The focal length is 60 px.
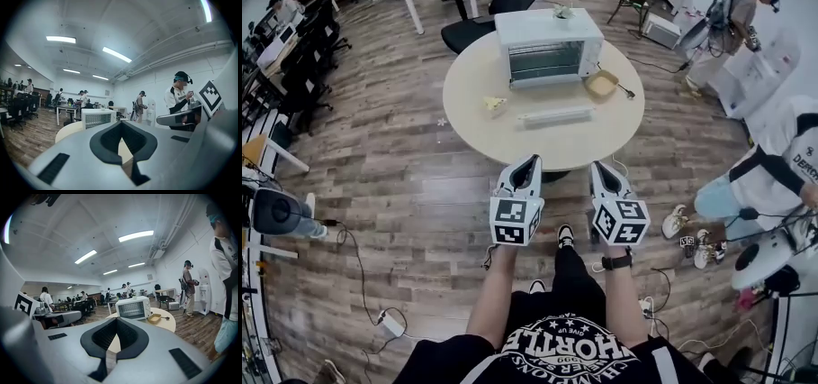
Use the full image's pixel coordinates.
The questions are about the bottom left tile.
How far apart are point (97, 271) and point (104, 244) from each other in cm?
271.3

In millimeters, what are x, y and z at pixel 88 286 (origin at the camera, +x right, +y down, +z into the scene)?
(-2897, -293, 5104)

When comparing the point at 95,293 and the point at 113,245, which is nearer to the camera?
the point at 113,245

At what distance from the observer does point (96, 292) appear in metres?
5.470

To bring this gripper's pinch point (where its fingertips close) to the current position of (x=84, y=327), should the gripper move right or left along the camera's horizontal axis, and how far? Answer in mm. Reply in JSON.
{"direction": "left", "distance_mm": 39}

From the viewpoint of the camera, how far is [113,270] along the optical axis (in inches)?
162.14

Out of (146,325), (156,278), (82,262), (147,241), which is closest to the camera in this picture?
(146,325)

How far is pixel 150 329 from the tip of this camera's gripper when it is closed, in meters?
0.070

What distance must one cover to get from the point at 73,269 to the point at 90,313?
303.3 centimetres

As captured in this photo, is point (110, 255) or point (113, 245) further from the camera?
point (110, 255)

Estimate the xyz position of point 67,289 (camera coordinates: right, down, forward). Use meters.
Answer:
(-4.281, 0.028, 3.906)

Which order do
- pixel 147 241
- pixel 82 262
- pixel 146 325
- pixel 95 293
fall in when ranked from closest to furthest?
pixel 146 325 < pixel 147 241 < pixel 82 262 < pixel 95 293

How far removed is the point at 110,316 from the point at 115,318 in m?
0.963

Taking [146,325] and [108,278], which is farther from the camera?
[108,278]

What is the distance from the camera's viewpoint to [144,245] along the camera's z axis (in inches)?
96.86

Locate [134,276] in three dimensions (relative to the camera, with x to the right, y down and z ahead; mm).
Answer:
(1509, -1182, 4907)

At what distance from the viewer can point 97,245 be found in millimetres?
2240

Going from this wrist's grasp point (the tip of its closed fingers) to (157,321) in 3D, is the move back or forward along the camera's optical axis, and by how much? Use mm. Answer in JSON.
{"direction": "forward", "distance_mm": 367}

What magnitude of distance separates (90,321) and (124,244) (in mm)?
4120

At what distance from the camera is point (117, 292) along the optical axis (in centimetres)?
526.6

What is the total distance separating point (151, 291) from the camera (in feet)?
14.957

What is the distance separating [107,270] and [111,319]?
495.2 cm

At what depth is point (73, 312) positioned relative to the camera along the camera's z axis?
12.7cm

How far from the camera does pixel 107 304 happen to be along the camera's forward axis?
519.0 centimetres

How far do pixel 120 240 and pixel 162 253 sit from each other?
2.660m

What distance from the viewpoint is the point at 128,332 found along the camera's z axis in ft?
0.228

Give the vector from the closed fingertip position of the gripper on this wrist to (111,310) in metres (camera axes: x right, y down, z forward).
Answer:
(-0.398, 1.317, 3.329)
